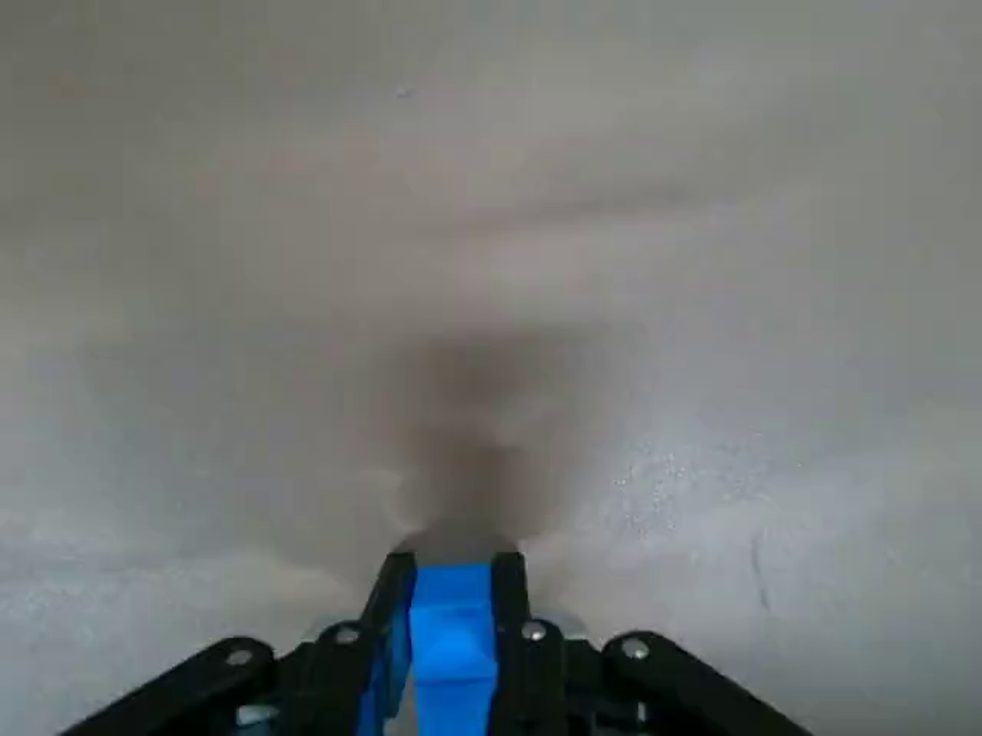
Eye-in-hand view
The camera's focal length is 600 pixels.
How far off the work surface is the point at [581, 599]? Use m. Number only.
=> 0.000
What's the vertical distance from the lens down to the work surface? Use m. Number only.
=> 0.145
